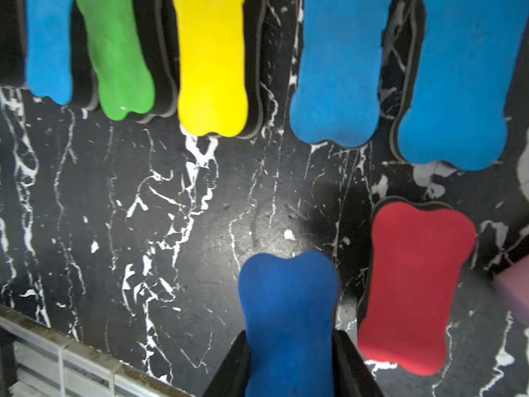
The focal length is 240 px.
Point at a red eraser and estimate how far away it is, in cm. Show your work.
Position in the image: (423, 242)
Edges: (390, 361), (429, 210)
Span in pixels = √((429 − 390)² + (361 − 210)²) = 156 px
Actual span ≈ 6.7 cm
Distance from the camera = focal length × actual span / span in pixels = 240 × 6.7 / 156 = 10.3 cm
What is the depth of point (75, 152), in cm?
17.2
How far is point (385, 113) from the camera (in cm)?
11.3
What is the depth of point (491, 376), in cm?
12.0
